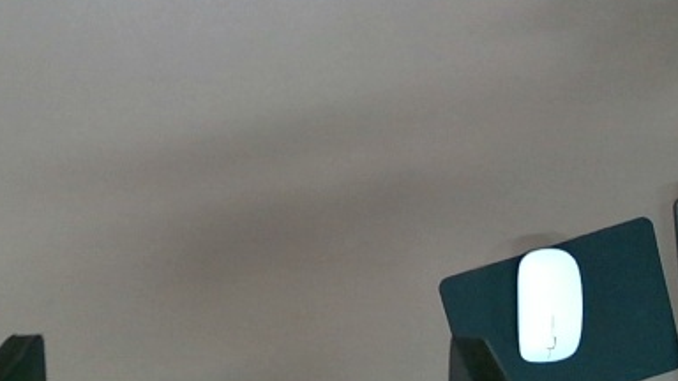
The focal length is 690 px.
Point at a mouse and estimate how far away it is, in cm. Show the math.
Pixel: (551, 297)
Edge pixels: (549, 247), (549, 362)
Apparent size = 362 - 247 = 115 px
Actual size ≈ 11.1 cm
Depth = focal length × actual size / apparent size = 690 × 11.1 / 115 = 66.6 cm
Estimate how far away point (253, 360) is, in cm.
64.4
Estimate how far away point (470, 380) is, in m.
0.130
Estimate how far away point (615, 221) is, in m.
0.631
